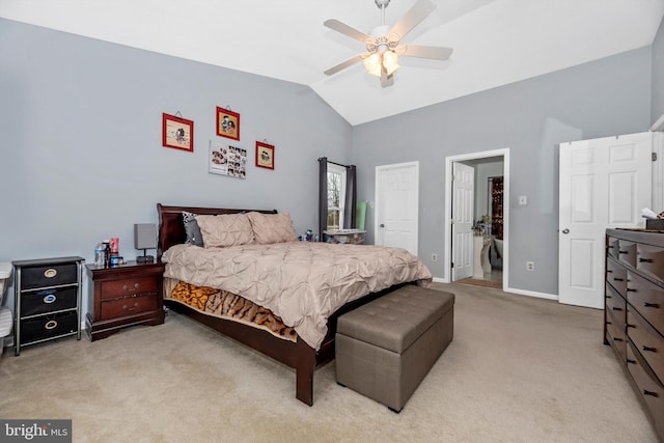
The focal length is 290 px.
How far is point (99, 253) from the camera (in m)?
2.722
